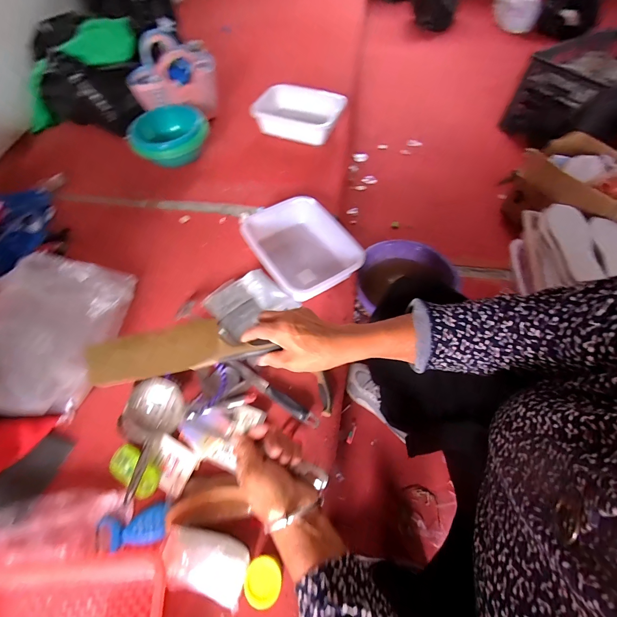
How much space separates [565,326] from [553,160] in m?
0.950

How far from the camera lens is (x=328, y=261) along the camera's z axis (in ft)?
2.628

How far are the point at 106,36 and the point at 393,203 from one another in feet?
3.754

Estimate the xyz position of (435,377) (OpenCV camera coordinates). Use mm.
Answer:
(162, 88, 388)

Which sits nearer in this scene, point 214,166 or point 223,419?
point 223,419

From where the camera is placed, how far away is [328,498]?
0.654 meters

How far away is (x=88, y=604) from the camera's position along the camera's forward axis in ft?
1.499

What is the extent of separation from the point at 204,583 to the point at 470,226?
1370 mm

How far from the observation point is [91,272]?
28.33 inches

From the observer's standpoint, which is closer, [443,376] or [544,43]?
[443,376]

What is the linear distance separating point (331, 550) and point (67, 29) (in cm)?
166.4

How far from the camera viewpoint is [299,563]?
26.9 centimetres

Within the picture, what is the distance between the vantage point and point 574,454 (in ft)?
0.709

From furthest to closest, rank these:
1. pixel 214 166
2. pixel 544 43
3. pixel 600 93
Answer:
pixel 544 43
pixel 600 93
pixel 214 166

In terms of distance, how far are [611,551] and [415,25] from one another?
2703 mm

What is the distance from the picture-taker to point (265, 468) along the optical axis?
0.308 metres

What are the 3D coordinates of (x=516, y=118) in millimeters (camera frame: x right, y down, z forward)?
(921, -841, 1349)

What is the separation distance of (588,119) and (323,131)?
42.82 inches

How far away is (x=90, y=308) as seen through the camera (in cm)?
66.2

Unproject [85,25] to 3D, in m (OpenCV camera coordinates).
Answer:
(-0.757, -0.961, 1.034)

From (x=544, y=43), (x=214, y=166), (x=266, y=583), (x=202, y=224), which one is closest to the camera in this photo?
(x=266, y=583)

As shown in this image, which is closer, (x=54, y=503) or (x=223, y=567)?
(x=223, y=567)

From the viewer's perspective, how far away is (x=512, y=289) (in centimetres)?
96.8
